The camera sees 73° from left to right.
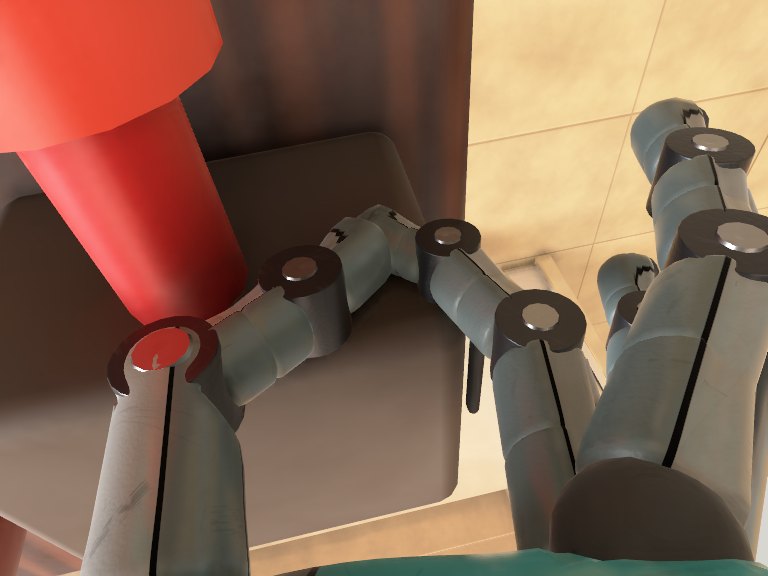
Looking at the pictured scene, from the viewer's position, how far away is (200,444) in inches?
2.85

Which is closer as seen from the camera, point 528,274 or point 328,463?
point 328,463

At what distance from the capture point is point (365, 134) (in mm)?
158

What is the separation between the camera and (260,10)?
0.437ft

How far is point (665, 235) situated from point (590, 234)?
1.461m

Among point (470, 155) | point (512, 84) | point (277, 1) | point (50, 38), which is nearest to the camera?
point (50, 38)

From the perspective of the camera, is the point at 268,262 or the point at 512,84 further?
the point at 512,84

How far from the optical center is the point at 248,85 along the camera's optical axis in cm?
14.6

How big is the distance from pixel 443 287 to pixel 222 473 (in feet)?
0.168

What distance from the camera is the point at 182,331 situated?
0.285 feet

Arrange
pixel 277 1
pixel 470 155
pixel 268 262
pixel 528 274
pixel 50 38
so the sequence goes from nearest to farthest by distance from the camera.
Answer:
1. pixel 50 38
2. pixel 268 262
3. pixel 277 1
4. pixel 470 155
5. pixel 528 274

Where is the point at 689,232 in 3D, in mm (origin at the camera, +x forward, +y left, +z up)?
(69, -40, 7)

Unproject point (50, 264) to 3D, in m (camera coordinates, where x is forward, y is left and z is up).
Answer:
(0.130, 0.083, 0.006)

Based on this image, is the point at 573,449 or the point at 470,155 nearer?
the point at 573,449

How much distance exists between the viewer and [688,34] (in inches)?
41.45

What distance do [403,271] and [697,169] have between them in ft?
0.183

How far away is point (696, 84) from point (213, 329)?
135.4 centimetres

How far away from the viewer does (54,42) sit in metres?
0.061

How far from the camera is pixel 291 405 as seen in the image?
113 mm

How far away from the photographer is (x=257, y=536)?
0.164 meters

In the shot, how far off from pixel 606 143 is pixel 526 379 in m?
1.288

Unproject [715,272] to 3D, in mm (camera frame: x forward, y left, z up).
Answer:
(62, -39, 2)
